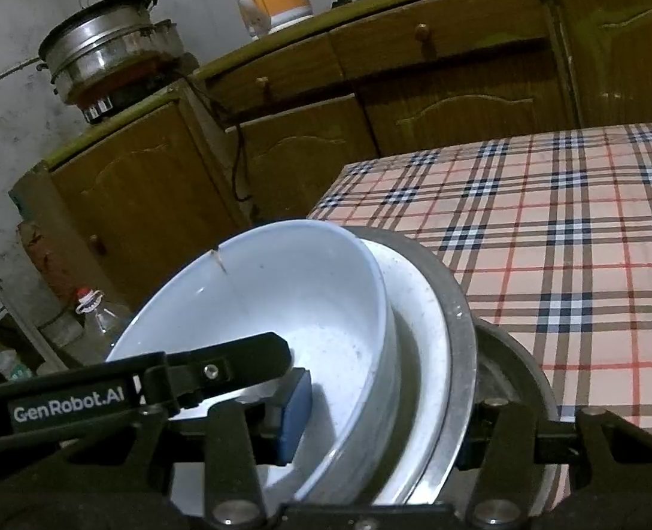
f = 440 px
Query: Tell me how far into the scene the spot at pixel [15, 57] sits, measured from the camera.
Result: Roughly 59.6 inches
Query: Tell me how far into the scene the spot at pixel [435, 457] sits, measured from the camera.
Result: Roughly 3.5 inches
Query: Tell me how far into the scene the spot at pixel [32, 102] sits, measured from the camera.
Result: Roughly 64.4 inches
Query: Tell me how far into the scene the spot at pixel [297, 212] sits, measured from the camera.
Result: Roughly 40.2 inches
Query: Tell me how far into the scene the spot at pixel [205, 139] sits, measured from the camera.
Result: Roughly 39.2 inches
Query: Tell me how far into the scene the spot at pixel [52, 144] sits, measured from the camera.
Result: Roughly 69.0 inches
